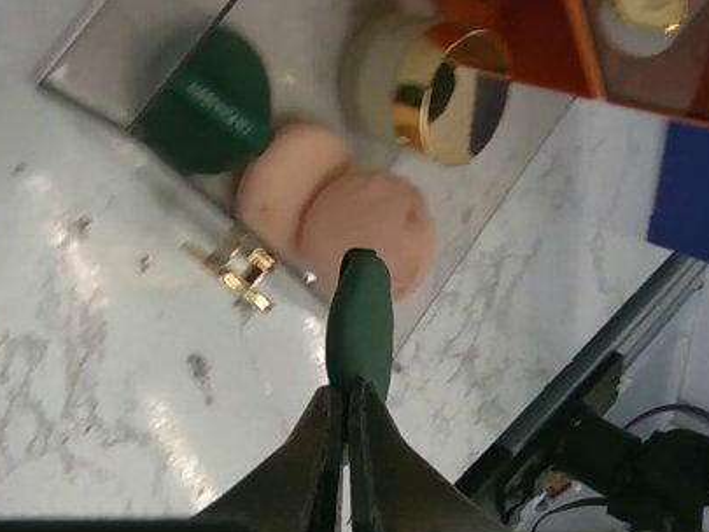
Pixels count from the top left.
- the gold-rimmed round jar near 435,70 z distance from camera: 26.1 cm
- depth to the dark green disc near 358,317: 14.8 cm
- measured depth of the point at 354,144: 31.9 cm
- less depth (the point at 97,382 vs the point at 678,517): The point at 97,382
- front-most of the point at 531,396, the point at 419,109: The point at 419,109
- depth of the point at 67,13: 21.1 cm
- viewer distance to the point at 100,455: 27.6 cm
